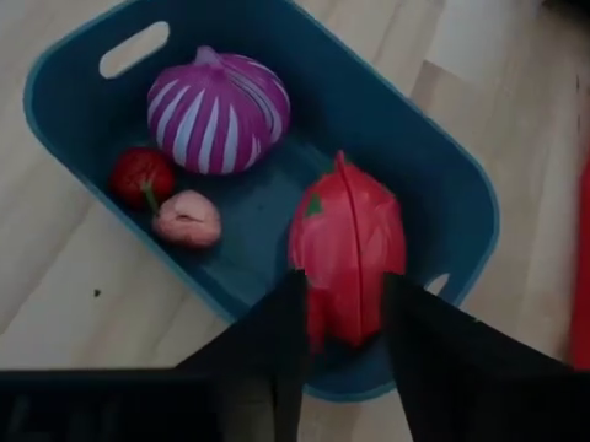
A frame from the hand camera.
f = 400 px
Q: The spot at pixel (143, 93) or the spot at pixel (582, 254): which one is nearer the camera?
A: The spot at pixel (143, 93)
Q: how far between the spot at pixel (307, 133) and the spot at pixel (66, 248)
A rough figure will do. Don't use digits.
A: Twelve centimetres
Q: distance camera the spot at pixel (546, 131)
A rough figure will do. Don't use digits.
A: Twenty-four centimetres
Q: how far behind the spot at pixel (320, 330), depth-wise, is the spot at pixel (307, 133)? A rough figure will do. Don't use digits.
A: Five centimetres
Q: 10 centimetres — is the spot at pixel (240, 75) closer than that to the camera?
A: No
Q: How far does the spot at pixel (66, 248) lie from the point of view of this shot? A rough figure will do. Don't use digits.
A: Seventeen centimetres
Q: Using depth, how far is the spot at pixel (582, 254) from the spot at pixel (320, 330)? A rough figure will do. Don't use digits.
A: Sixteen centimetres
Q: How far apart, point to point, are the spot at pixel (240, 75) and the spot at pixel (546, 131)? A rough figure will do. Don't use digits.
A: Twenty centimetres
